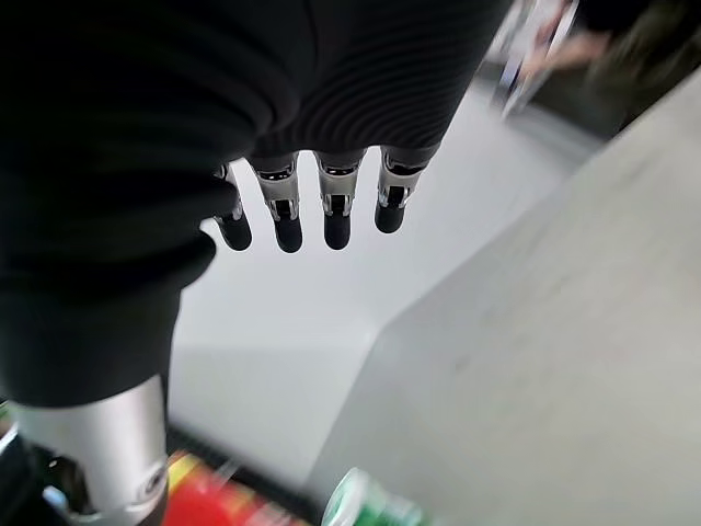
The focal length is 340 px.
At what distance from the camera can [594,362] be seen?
0.30 metres

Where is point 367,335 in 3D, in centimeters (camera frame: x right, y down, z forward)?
(9.1, 15.0, 92.5)

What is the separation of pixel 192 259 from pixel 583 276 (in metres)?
0.45

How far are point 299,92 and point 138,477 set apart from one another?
0.08 m

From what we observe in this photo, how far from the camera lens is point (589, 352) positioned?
31.3 centimetres

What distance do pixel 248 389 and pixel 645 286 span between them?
772 millimetres

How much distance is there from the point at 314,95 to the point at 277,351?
83.8 cm

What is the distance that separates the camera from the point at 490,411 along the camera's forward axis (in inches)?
15.80

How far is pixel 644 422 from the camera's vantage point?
8.98 inches

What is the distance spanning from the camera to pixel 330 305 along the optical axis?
2.976ft

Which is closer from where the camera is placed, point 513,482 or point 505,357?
point 513,482

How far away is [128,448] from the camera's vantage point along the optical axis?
0.07m

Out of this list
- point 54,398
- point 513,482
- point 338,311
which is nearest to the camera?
point 54,398

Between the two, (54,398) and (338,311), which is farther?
(338,311)

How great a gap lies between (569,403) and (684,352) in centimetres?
9.5

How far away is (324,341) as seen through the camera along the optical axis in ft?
2.94

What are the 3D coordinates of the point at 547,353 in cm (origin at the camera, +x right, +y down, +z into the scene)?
(22.7, 7.8, 36.8)

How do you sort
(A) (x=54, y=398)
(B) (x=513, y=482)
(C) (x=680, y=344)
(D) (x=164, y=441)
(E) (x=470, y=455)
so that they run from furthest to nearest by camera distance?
(E) (x=470, y=455)
(B) (x=513, y=482)
(C) (x=680, y=344)
(D) (x=164, y=441)
(A) (x=54, y=398)

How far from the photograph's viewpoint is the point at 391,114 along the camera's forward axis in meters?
0.07

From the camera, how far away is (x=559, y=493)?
0.839 feet

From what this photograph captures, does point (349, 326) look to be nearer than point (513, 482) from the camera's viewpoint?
No

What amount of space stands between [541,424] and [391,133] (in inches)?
13.18

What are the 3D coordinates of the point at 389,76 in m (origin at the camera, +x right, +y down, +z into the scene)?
(0.010, -0.038, 0.064)
